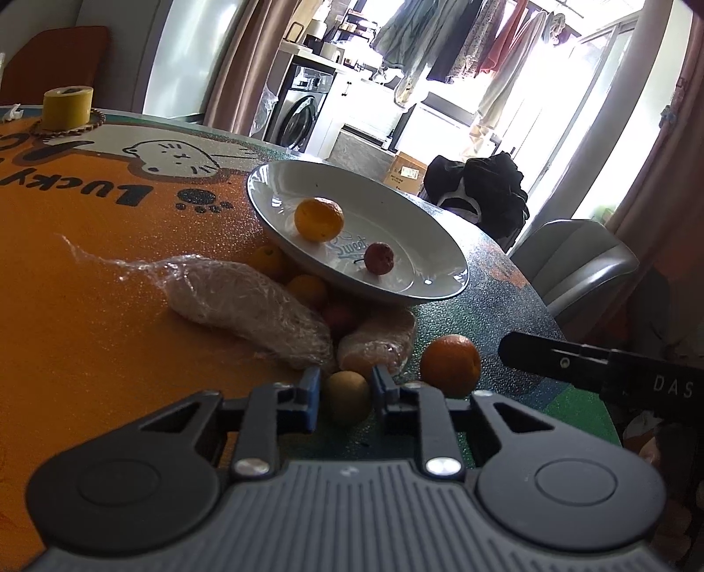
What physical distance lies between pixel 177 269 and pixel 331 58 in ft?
6.625

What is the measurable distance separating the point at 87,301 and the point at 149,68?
0.867 meters

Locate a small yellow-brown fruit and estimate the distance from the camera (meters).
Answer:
(347, 398), 0.133 meters

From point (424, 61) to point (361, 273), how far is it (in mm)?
2008

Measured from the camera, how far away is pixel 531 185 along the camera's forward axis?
137.2cm

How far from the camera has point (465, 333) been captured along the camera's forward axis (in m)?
0.271

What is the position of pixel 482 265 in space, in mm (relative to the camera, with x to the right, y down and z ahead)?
(183, -38, 413)

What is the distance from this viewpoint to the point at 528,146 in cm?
163.6

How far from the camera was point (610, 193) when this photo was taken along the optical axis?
89.9 cm

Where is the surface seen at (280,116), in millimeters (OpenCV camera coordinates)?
(-335, -901, 1475)

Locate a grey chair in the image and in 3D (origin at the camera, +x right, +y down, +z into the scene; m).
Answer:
[572, 263], at (0.729, -0.095, 0.869)

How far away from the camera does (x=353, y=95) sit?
2.334m

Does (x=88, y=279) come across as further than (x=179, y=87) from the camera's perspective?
No

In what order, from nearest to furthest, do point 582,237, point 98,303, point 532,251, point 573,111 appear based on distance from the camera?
point 98,303 < point 582,237 < point 532,251 < point 573,111

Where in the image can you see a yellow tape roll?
(68, 108)

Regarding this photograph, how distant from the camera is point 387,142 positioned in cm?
257.3

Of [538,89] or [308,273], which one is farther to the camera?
[538,89]

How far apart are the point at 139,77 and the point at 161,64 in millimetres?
71

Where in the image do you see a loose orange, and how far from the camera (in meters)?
[449, 365], 0.184 meters

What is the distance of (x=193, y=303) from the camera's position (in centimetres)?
16.1

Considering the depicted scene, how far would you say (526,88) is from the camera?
1555 millimetres
